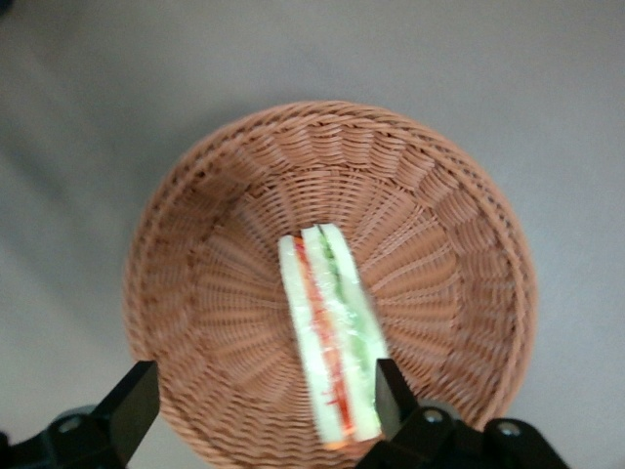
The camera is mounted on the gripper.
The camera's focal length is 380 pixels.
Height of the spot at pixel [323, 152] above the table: 2 cm
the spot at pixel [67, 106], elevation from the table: 0 cm
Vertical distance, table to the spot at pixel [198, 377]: 3 cm
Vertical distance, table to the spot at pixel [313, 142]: 3 cm
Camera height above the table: 31 cm
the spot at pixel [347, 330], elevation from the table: 9 cm
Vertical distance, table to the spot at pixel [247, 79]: 0 cm
